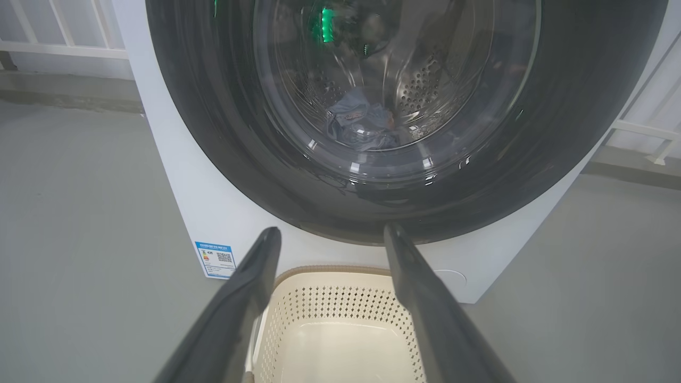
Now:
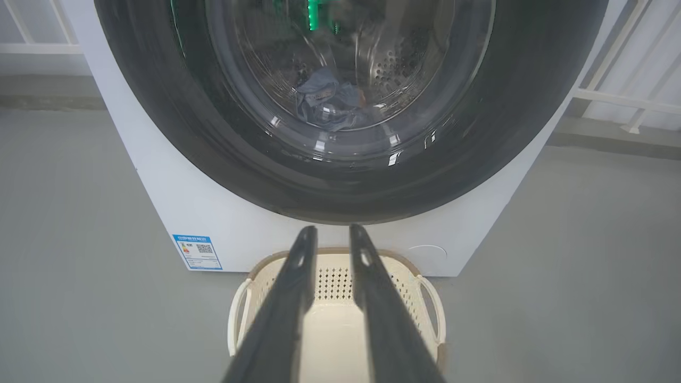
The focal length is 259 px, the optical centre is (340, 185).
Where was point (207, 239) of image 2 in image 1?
[228, 248]
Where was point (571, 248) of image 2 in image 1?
[597, 281]
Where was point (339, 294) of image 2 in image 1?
[354, 313]
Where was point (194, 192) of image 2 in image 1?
[220, 201]
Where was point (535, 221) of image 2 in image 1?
[560, 250]
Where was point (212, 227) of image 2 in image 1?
[233, 237]
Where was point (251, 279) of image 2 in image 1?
hidden
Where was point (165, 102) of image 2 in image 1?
[202, 113]
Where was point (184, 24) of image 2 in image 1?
[228, 40]
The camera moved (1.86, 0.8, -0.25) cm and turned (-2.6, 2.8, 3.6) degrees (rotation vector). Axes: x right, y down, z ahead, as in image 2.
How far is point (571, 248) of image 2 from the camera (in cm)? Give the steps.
In image 1: (597, 281)
Lens distortion: too large to triangulate
Depth ≈ 65.6 cm
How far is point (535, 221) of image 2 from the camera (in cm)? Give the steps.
In image 1: (560, 250)
Lens distortion: small
With the camera's turn undone = (560, 250) rotated by (2.6, -2.8, -3.6) degrees = (540, 223)
Shift in x = 540 − 535 = 5 px, too small to triangulate
Depth ≈ 73.1 cm
